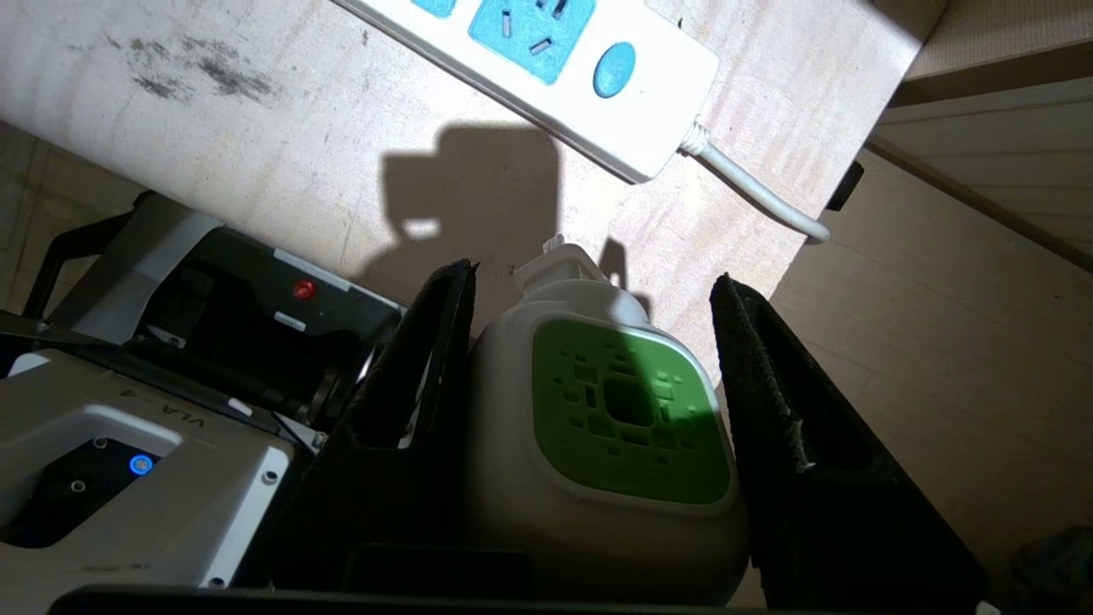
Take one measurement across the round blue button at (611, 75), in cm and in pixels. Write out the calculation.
True size ≈ 2.1 cm
Edge pixels: (601, 96), (627, 43)
Size in pixels = √((627 - 601)² + (96 - 43)²) = 59 px
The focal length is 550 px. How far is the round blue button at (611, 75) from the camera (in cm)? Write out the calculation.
Distance from the camera = focal length × true size / size in pixels = 550 × 2.1 / 59 = 19.6 cm
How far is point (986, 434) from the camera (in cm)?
130.4
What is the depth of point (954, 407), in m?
1.277
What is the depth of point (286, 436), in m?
0.457
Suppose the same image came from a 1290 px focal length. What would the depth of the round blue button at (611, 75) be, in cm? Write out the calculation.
Distance from the camera = focal length × true size / size in pixels = 1290 × 2.1 / 59 = 45.9 cm
